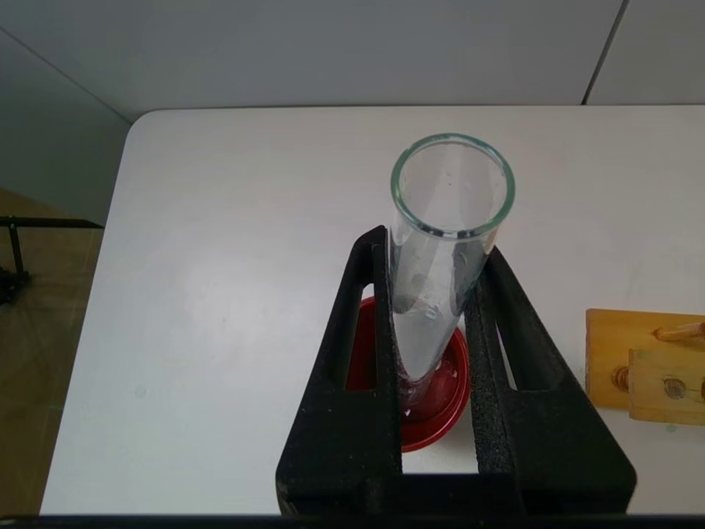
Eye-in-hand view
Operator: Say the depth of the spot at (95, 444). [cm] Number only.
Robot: 38.1
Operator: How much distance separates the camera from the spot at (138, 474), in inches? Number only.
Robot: 14.4
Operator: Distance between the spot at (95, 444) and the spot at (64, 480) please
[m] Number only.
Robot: 0.036
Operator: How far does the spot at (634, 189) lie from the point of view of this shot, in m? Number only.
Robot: 0.330
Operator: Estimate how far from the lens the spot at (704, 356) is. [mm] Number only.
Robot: 217
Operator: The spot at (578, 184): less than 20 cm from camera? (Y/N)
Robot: N.
